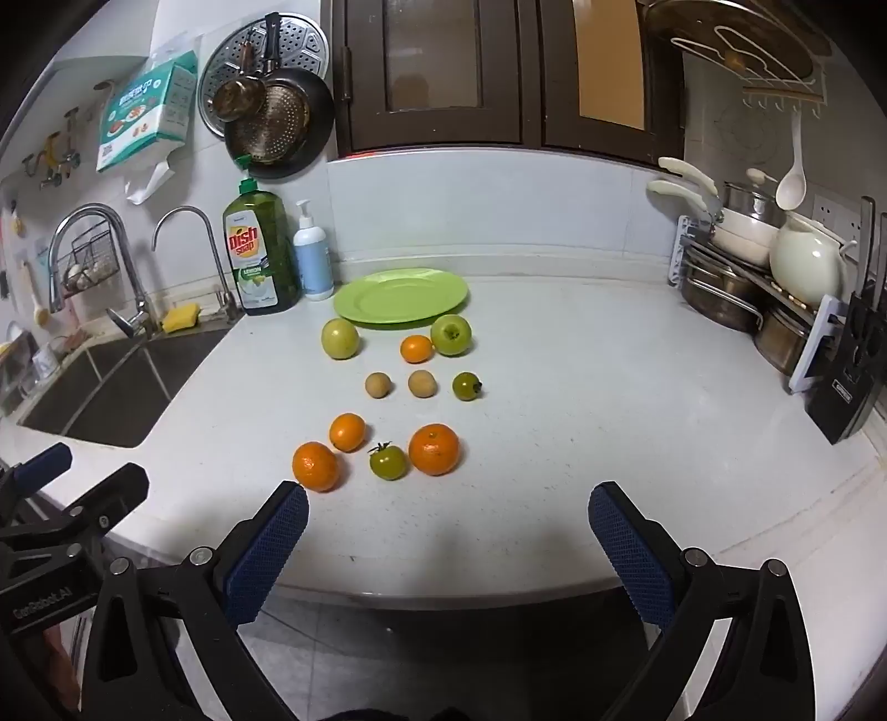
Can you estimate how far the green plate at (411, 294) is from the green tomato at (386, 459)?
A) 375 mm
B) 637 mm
A)
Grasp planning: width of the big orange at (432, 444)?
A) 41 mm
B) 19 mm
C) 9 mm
A)
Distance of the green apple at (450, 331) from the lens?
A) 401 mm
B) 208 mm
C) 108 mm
A)
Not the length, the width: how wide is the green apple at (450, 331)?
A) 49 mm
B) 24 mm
A)
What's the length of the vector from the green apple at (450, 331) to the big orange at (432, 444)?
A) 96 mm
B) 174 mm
B)
